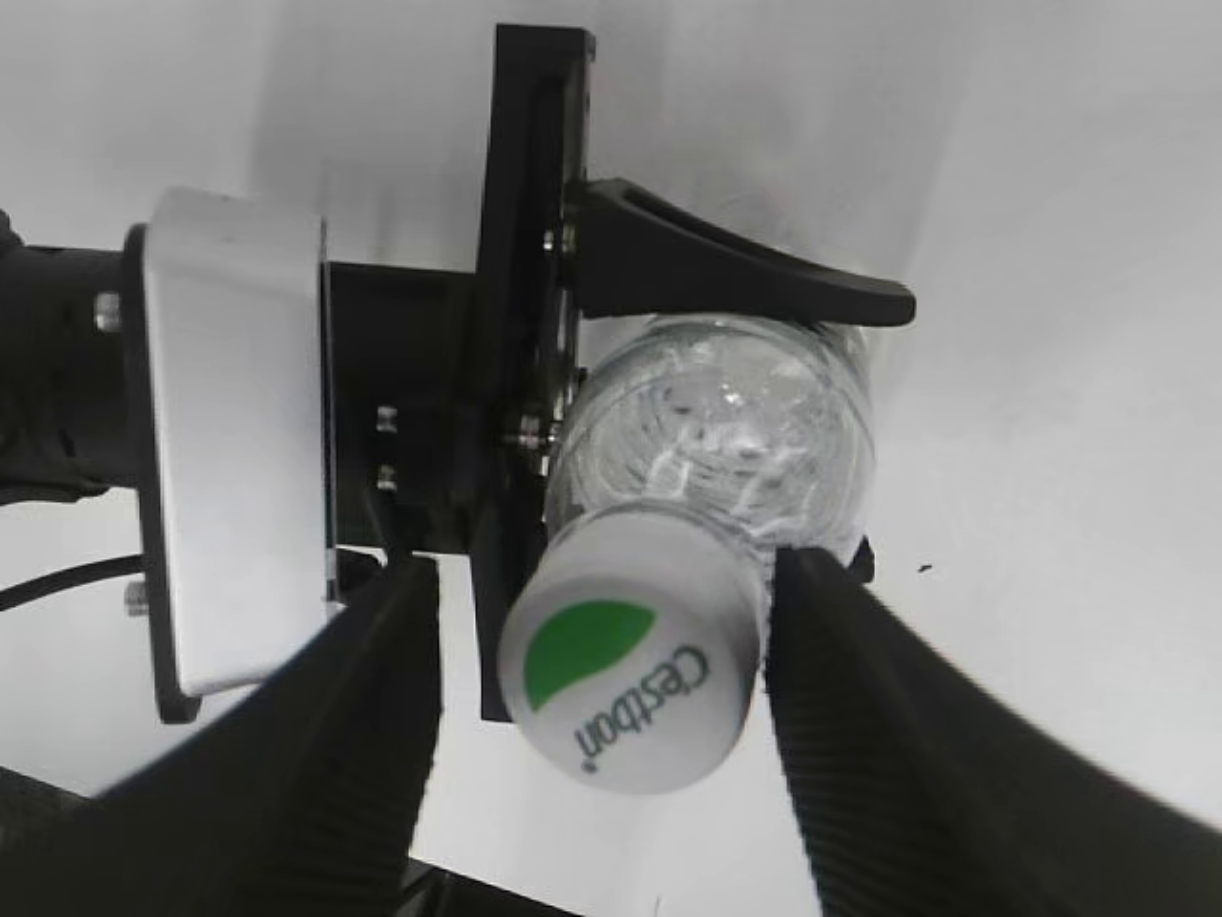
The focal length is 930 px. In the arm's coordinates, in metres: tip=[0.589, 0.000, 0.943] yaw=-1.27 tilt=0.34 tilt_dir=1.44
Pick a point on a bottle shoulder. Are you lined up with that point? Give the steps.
Bottle shoulder: at (716, 432)
Spot straight below the gripper: (606, 620)
Error right in the picture ~ 0.005 m
Error up in the picture ~ 0.011 m
Picture right, in the arm's axes = (cos(yaw), sin(yaw)) = (cos(-1.27), sin(-1.27)) = (0.296, -0.955)
Picture up, in the arm's axes = (-sin(yaw), cos(yaw)) = (0.955, 0.296)
Move = error right * picture right + error up * picture up = 0.005 * (0.296, -0.955) + 0.011 * (0.955, 0.296) = (0.012, -0.002) m
New position = tip + move = (0.589, 0.000) + (0.012, -0.002) = (0.601, -0.002) m
Length of the move = sqrt(0.012**2 + (-0.002)**2) = 0.012 m
Lined up (within 0.02 m)? 0.012 < 0.02, so yes
